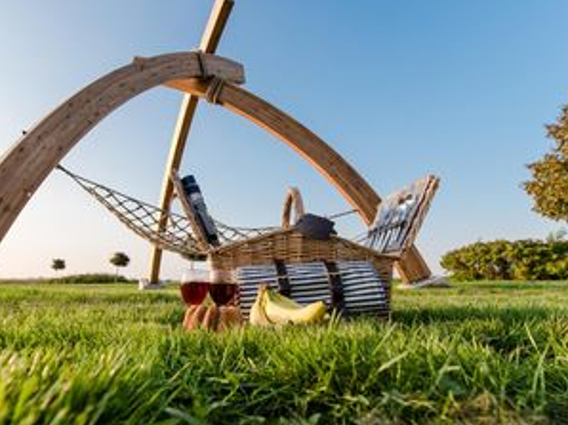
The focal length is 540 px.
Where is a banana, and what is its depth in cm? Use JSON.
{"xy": [283, 309], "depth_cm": 102.9}
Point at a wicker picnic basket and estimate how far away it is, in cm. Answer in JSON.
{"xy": [298, 246], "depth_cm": 131.5}
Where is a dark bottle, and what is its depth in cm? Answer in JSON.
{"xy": [201, 208], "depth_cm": 154.2}
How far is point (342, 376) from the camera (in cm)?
64.5
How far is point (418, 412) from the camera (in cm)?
57.6
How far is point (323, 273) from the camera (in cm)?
125.5
